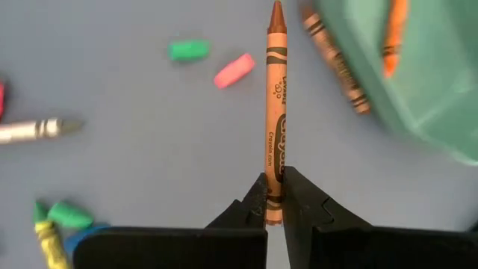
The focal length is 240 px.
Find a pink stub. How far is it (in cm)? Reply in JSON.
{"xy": [240, 67], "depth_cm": 15.7}
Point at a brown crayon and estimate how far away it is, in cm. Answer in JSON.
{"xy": [276, 60], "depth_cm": 9.4}
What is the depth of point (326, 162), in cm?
18.6
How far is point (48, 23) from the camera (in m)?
0.144
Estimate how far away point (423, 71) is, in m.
0.186
